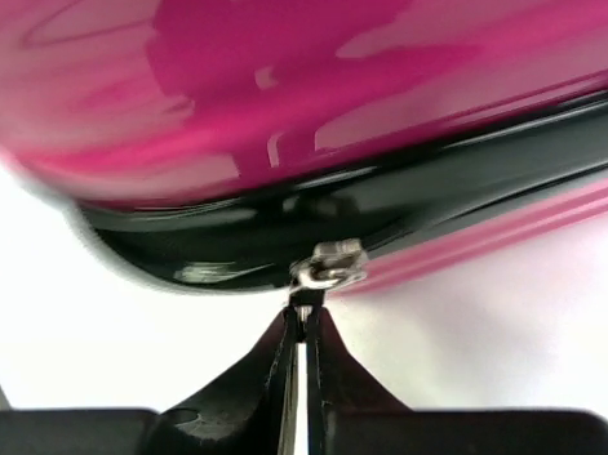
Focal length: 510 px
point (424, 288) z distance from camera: 206 millimetres
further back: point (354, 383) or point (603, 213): Point (603, 213)
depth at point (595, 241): 185 millimetres
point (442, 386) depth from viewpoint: 193 millimetres
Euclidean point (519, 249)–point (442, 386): 61 millimetres
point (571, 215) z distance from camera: 191 millimetres
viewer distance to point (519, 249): 195 millimetres
